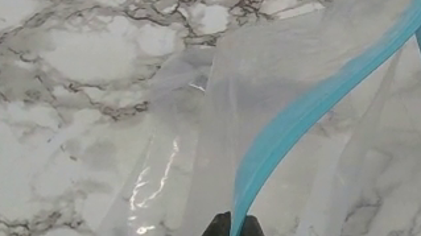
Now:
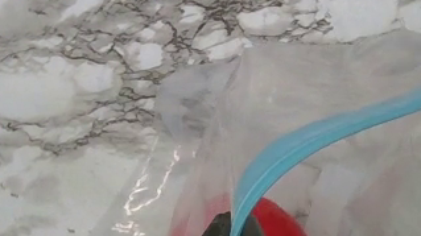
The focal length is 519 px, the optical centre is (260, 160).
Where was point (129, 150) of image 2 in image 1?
[188, 120]
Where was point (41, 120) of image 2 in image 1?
[102, 83]
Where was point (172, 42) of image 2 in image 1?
[239, 5]
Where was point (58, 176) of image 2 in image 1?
[116, 141]
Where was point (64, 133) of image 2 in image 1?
[123, 98]
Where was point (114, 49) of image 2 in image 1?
[178, 10]
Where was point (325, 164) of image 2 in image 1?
[397, 150]
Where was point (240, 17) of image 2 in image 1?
out of view
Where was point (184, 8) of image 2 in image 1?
out of view
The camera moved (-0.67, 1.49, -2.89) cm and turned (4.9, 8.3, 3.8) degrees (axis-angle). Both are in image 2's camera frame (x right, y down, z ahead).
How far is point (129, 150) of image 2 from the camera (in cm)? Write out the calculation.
Match in image 1: (188, 120)
Lens distortion: small
Without the rotation = (188, 120) rotated by (-4.9, -8.3, -3.8) degrees = (108, 171)
Disparity in x = 108 − 129 = -21 px
Pixels from centre = 108 − 260 = -152 px
Depth = (focal length × move right − pixels from centre × move ahead) / disparity = (519 × (-0.67) − (-152) × (-2.89)) / (-21) = (-347.73 − 439.28) / (-21) = -787.01 / (-21) = 37.5 cm
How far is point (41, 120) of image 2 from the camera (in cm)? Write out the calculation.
Match in image 1: (102, 83)
Lens distortion: small
Without the rotation = (102, 83) rotated by (-4.9, -8.3, -3.8) degrees = (14, 139)
Disparity in x = 14 − 41 = -27 px
Pixels from centre = 14 − 260 = -246 px
Depth = (focal length × move right − pixels from centre × move ahead) / disparity = (519 × (-0.67) − (-246) × (-2.89)) / (-27) = (-347.73 − 710.94) / (-27) = -1058.67 / (-27) = 39.2 cm
